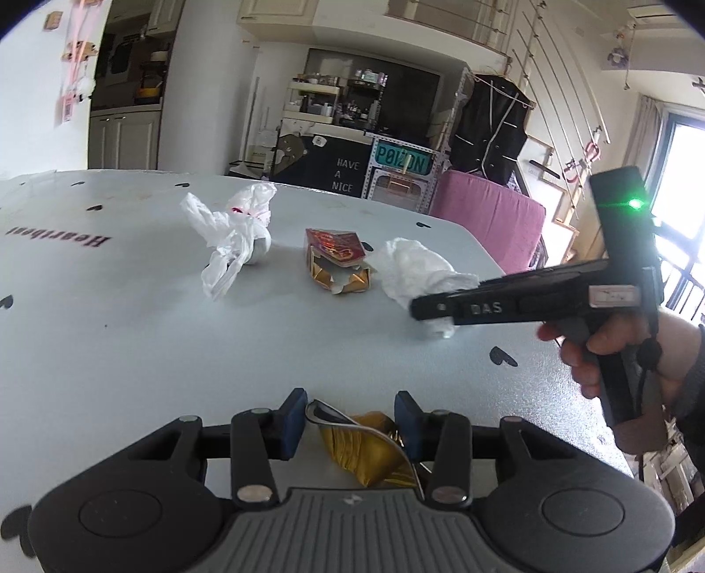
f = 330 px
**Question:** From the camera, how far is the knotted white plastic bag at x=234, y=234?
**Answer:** 22.7 cm.

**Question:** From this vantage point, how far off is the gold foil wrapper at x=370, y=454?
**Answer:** 12.4 cm.

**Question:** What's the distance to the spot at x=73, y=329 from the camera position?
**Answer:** 16.3 cm.

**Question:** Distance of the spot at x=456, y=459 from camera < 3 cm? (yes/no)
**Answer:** No.

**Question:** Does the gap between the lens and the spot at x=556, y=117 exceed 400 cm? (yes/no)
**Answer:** No.

